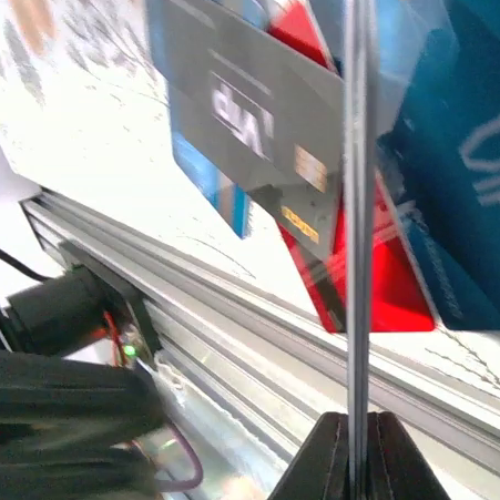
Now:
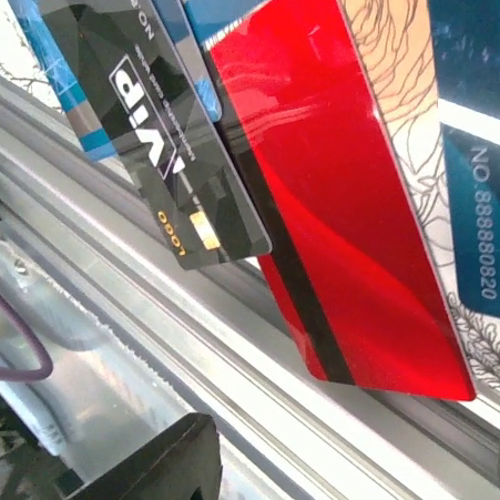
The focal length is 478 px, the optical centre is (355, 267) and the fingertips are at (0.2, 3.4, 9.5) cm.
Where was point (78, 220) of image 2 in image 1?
[214, 336]
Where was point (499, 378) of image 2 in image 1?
[493, 384]
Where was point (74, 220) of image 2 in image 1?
[211, 336]
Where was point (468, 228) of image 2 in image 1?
[428, 266]
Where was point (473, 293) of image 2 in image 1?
[449, 316]
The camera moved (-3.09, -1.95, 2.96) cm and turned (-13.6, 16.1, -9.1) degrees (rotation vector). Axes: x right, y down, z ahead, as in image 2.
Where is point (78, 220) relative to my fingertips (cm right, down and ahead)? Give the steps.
In image 1: (214, 336)
Lens distortion: small
With the camera's turn undone = (214, 336) rotated by (13.6, -16.1, 9.1) degrees = (49, 185)
Disparity in y = 185 - 220 = -35 px
Pixels from centre = 185 - 267 = -82 px
Depth = (focal length × move down - pixels from centre × move ahead) / disparity = (478 × (-1.95) - (-82) × 2.96) / (-35) = (-932.1 - (-242.72)) / (-35) = -689.38 / (-35) = 19.7 cm
Right of the camera ≈ -11.6 cm
Down from the camera ≈ -2.0 cm
From the fingertips = (right, down, depth) - fingertips = (-11.6, -2.0, 19.7) - (0.2, 3.4, 9.5) = (-11.8, -5.4, 10.2) cm
Would closing now pinch that exact spot? no
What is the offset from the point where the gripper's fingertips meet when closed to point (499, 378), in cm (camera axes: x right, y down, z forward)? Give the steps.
In image 1: (493, 384)
Lens distortion: small
With the camera's turn undone = (493, 384) rotated by (13.6, -16.1, 9.1) degrees = (343, 275)
Disparity in x = 343 - 499 = -156 px
Pixels from centre = 343 - 355 = -12 px
Depth = (focal length × move right - pixels from centre × move ahead) / disparity = (478 × (-3.09) - (-12) × 2.96) / (-156) = (-1477.02 - (-35.52)) / (-156) = -1441.5 / (-156) = 9.2 cm
Right of the camera = (x - centre x) × depth / focal length = (499 - 355) × 9.2 / 478 = 2.8 cm
Down from the camera = (y - centre y) × depth / focal length = (378 - 267) × 9.2 / 478 = 2.1 cm
From the fingertips = (right, down, depth) - fingertips = (2.8, 2.1, 9.2) - (0.2, 3.4, 9.5) = (2.6, -1.3, -0.3) cm
Would closing now pinch that exact spot? maybe
